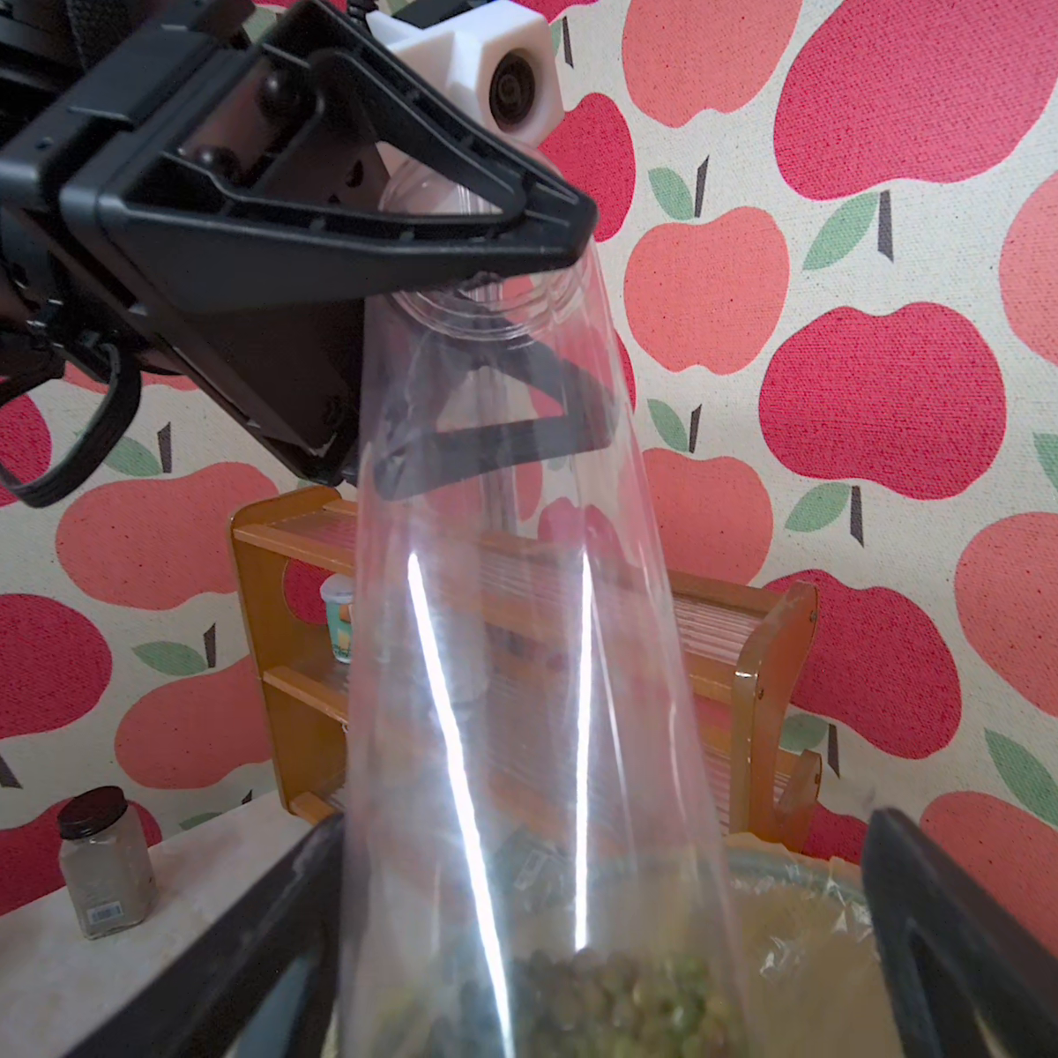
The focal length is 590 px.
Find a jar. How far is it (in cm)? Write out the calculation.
Location: (104, 846)
Endpoints: (85, 793), (124, 928)
Size in pixels = √((124 - 85)² + (928 - 793)²) = 141 px
True size ≈ 11.2 cm
Distance from the camera = focal length · true size / size in pixels = 590 · 11.2 / 141 = 46.9 cm
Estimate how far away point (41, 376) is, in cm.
18.0
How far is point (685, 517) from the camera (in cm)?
61.3
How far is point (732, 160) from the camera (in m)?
0.51
